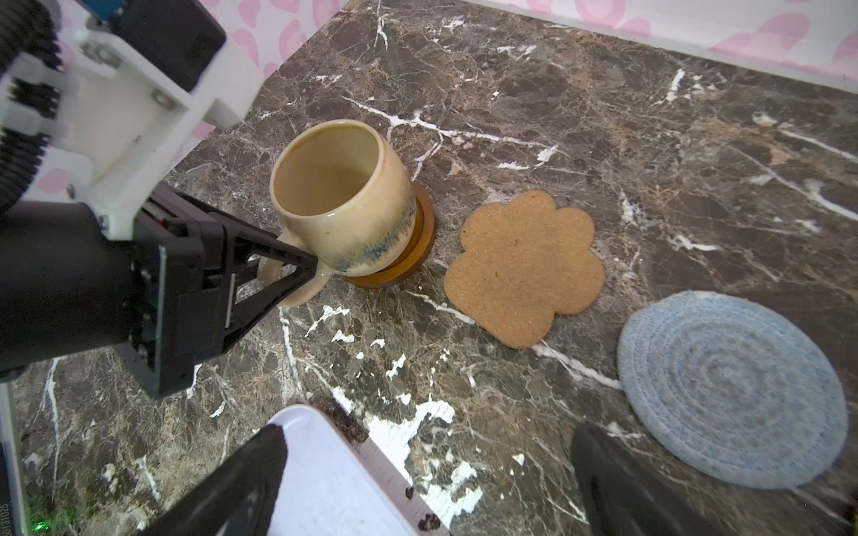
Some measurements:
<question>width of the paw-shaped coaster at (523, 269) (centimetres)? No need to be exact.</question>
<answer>roughly 12 cm</answer>
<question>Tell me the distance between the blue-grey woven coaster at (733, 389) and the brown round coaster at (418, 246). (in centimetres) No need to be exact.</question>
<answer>roughly 23 cm</answer>
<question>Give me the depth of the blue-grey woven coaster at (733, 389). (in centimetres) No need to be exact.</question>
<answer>roughly 18 cm</answer>
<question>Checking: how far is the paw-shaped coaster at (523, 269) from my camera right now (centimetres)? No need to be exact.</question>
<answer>roughly 24 cm</answer>
